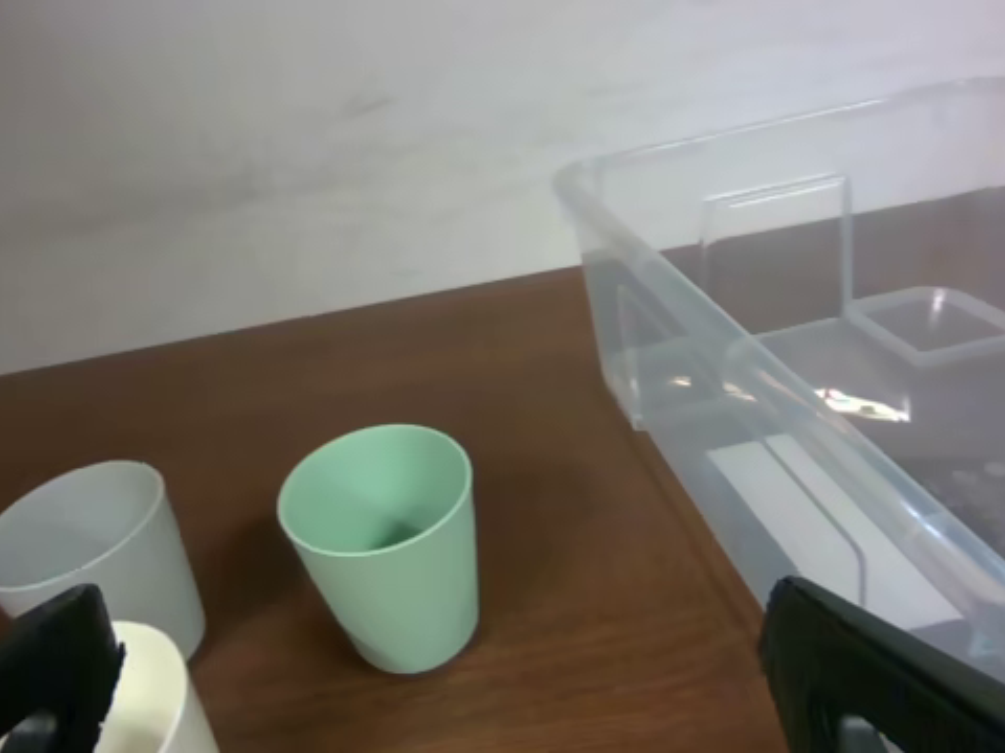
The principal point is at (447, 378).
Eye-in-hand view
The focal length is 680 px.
Query: Along the camera axes (x right, y down, z forward), how far is the mint cup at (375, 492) from the camera in each direction? Give signed values in cm.
Result: [-3.1, 5.2, 30.8]
